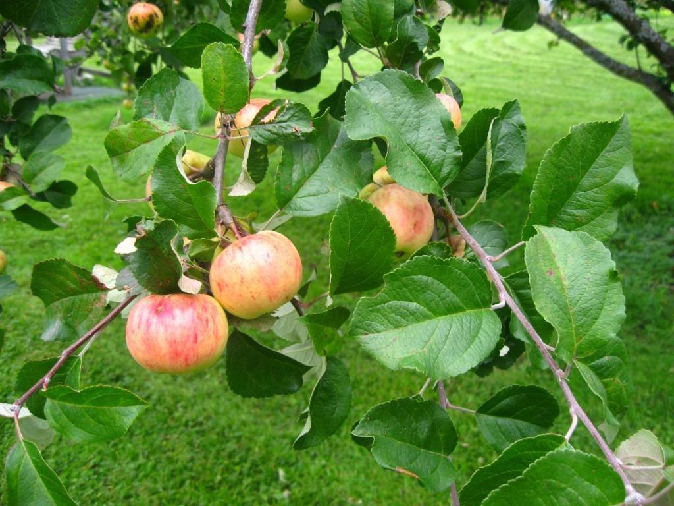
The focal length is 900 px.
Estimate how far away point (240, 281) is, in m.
0.57
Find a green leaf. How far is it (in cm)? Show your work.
Position in the image: (429, 317)
Edges: (349, 329), (492, 310)
Size in pixels = √((492 - 349)² + (329 - 310)²) = 144 px
True size ≈ 8.5 cm
Distance = focal length · true size / size in pixels = 900 · 8.5 / 144 = 53.1 cm
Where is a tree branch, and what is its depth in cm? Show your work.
Position in the image: (71, 352)
Edges: (11, 410), (137, 295)
Size in pixels = √((137 - 11)² + (410 - 295)²) = 171 px
True size ≈ 11.4 cm
Distance = focal length · true size / size in pixels = 900 · 11.4 / 171 = 60.0 cm
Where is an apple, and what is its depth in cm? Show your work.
Position in the image: (176, 333)
Edges: (126, 335), (228, 329)
Size in pixels = √((228 - 126)² + (335 - 329)²) = 102 px
True size ≈ 6.8 cm
Distance = focal length · true size / size in pixels = 900 · 6.8 / 102 = 60.0 cm
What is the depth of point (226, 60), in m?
0.58
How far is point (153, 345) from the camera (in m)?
0.59
